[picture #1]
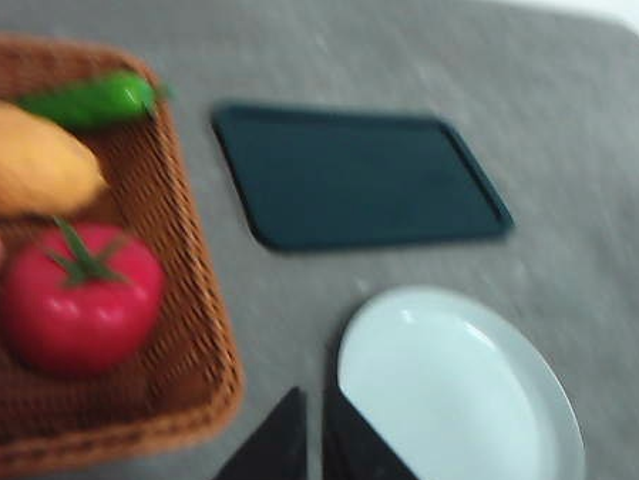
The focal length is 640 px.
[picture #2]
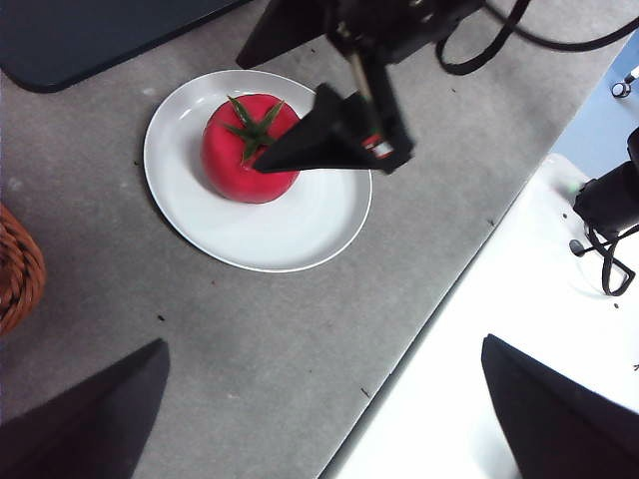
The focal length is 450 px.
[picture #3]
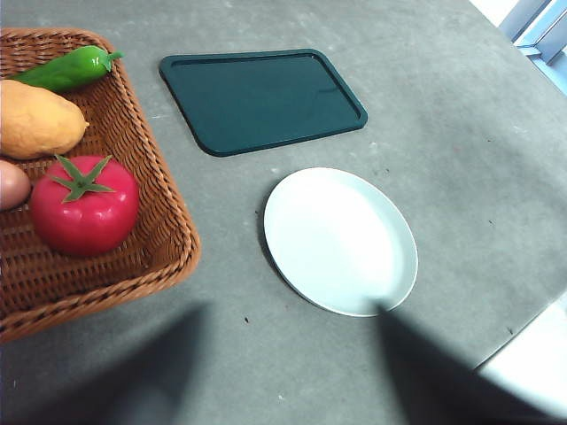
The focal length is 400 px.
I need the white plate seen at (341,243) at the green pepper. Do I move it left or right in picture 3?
left
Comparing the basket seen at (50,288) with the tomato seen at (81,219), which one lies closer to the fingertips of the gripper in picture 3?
the tomato
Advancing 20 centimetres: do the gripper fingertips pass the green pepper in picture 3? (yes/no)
no
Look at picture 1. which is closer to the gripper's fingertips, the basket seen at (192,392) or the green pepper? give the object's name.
the basket
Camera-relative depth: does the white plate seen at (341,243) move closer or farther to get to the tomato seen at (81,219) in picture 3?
closer
